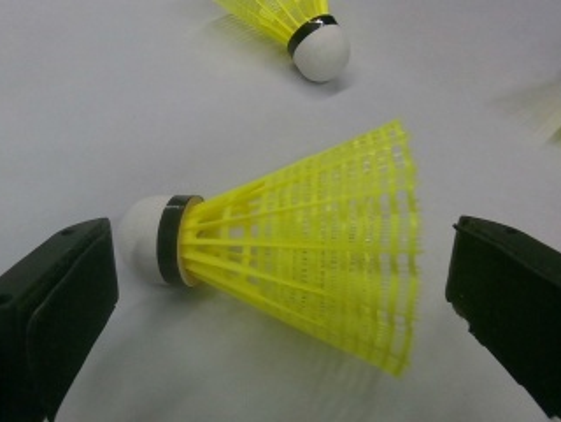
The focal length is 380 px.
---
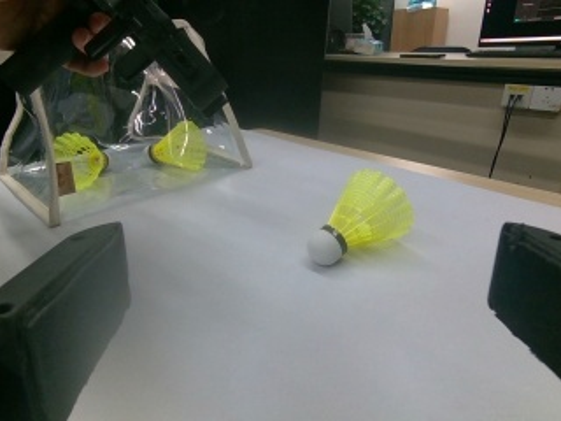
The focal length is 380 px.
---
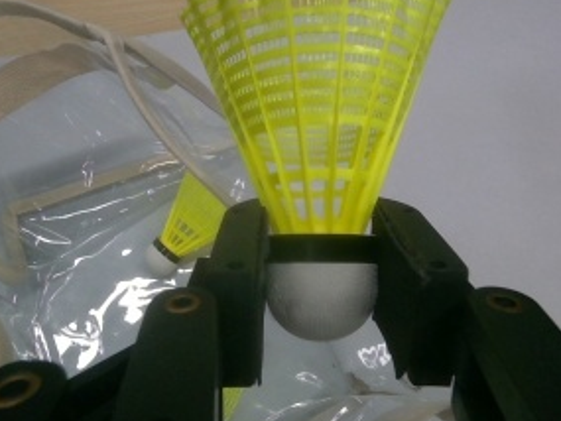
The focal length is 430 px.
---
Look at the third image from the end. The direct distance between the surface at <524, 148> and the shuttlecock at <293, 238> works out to 15.6 cm.
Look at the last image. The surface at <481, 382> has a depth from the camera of 6.9 cm.
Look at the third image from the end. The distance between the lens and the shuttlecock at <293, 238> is 8.6 cm.
